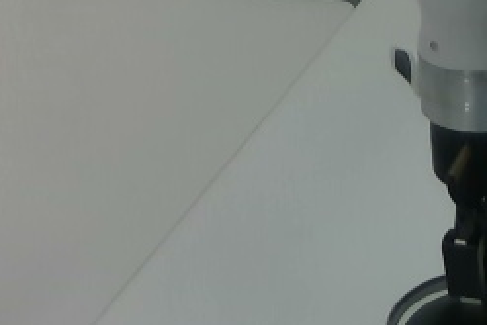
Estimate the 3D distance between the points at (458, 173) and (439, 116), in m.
0.048
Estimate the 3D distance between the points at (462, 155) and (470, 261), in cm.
7.6
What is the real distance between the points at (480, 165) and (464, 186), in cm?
2.2
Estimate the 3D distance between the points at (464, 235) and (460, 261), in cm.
1.8
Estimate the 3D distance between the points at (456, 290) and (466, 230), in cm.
5.2
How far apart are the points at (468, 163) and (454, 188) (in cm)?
2.6
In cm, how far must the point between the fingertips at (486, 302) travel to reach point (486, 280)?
6.4
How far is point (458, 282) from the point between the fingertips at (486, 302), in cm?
7.5
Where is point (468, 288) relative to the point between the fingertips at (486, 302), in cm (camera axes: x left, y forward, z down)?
2.2, -7.2, -1.2
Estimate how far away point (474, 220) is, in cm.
86.2
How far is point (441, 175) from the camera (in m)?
0.861
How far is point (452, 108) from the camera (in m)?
0.809
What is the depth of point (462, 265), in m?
0.864
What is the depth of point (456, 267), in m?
0.864
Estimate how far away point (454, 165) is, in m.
0.844
